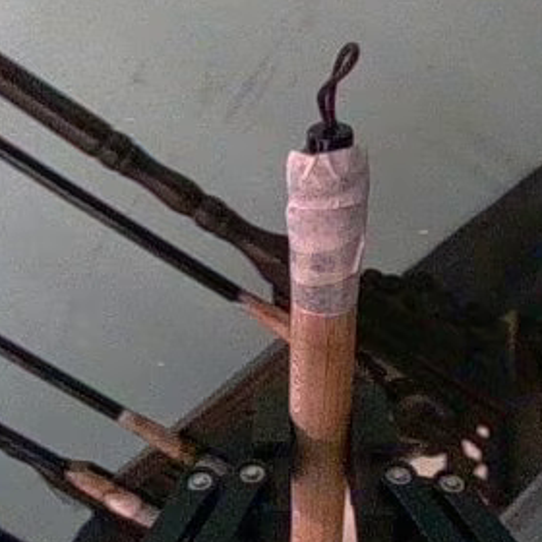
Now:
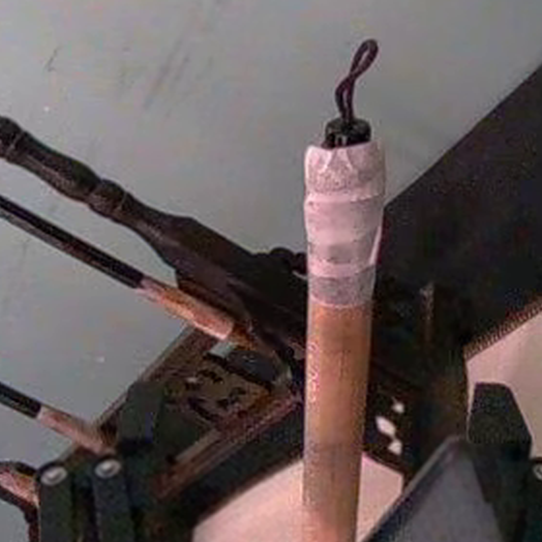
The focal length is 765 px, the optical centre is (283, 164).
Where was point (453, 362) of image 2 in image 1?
[535, 390]
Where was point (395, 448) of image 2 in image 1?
[481, 472]
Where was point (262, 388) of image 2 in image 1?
hidden
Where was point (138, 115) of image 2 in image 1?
[220, 129]
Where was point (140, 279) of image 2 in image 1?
[237, 293]
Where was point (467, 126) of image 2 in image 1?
out of view
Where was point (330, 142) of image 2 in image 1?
moved
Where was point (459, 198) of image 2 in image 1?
[541, 225]
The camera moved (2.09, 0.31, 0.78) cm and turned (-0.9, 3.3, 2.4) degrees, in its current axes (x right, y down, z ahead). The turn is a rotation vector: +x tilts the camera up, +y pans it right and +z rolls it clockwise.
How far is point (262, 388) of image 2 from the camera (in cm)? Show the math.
Match in image 1: hidden, so can't triangulate
Estimated depth ≈ 32.1 cm
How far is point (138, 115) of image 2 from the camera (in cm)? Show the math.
Match in image 1: (220, 129)
Lens distortion: small
Corrected for the turn = (220, 129) rotated by (0.9, -3.3, -2.4) degrees = (174, 120)
Shift in x = 174 − 138 = 36 px
Pixels from centre = 174 − 283 = -109 px
Depth = (focal length × move right − pixels from centre × move ahead) ÷ shift = (765 × 2.09 − (-109) × 0.78) ÷ 36 = (1598.85 − (-85.02)) ÷ 36 = 1683.87 ÷ 36 = 46.8 cm
